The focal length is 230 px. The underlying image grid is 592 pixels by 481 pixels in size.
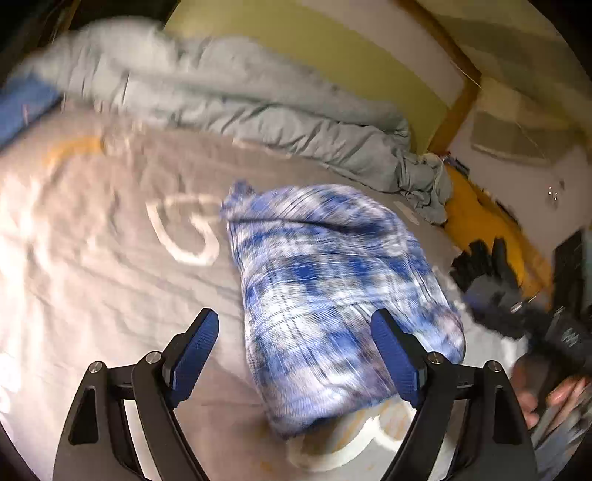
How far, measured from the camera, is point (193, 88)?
39.2cm

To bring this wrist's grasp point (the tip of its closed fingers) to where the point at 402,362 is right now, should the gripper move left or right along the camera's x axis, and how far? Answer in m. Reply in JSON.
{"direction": "right", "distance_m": 0.040}

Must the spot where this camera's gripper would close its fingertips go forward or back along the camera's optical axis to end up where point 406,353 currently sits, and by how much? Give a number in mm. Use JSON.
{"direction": "back", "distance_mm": 60}

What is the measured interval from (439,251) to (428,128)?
35.27 inches

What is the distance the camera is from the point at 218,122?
45.8cm

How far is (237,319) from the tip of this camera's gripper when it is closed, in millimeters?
82

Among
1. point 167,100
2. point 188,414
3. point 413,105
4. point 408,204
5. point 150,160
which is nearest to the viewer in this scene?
point 188,414

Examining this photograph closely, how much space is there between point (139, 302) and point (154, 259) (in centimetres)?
5.6

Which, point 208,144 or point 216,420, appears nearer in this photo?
point 216,420

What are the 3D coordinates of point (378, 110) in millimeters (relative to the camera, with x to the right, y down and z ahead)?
(290, -486, 655)

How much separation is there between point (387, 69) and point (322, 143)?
67.8cm

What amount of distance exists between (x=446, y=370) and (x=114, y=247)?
0.261 m

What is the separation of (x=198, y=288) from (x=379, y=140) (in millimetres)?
689

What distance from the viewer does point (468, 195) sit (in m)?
0.756

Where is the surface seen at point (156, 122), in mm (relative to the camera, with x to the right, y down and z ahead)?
(-322, -292, 392)

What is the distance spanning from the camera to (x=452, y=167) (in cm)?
88.2

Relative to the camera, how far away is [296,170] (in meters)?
0.503

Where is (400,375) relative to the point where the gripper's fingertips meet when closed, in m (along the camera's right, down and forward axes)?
(0.040, 0.013, -0.060)

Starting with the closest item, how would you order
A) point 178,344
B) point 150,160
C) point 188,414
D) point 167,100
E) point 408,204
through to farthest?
point 178,344 < point 188,414 < point 150,160 < point 167,100 < point 408,204

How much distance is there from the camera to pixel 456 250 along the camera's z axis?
69.6 centimetres

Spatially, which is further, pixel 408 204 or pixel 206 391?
pixel 408 204

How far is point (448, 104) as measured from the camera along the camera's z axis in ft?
2.953

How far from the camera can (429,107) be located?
0.911 metres

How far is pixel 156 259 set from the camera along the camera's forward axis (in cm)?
19.2

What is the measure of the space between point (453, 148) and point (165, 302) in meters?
1.495

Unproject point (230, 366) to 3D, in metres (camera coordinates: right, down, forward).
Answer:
(-0.051, 0.092, 0.155)

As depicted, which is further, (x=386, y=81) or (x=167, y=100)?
(x=386, y=81)
